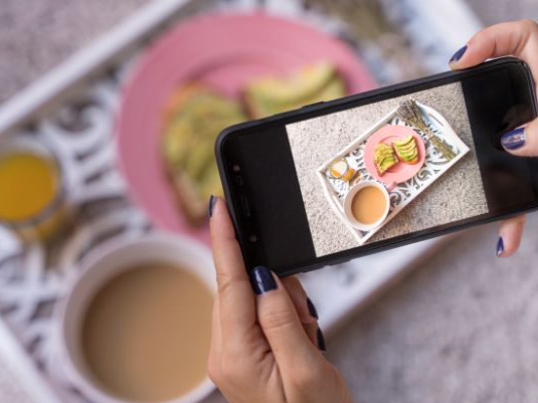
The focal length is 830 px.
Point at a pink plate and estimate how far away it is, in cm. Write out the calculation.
Pixel: (220, 71)
Edges: (118, 162), (299, 23)
Size in pixels = sqrt((299 - 118)**2 + (162 - 23)**2) = 228 px
Real size ~ 15.2 cm
Distance from the camera = focal length * real size / size in pixels = 830 * 15.2 / 228 = 55.3 cm
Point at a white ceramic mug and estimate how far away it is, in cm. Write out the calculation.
Pixel: (96, 280)
Edges: (96, 401), (152, 234)
Size in pixels = sqrt((152 - 96)**2 + (401 - 234)**2) = 176 px
Real size ~ 10.7 cm
Distance from the camera = focal length * real size / size in pixels = 830 * 10.7 / 176 = 50.5 cm
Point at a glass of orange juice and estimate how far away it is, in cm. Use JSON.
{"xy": [20, 188], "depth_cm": 54.5}
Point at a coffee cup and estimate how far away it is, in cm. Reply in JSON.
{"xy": [140, 325], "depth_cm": 52.8}
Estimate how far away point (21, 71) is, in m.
0.612
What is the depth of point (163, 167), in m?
0.552
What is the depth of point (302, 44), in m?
0.566
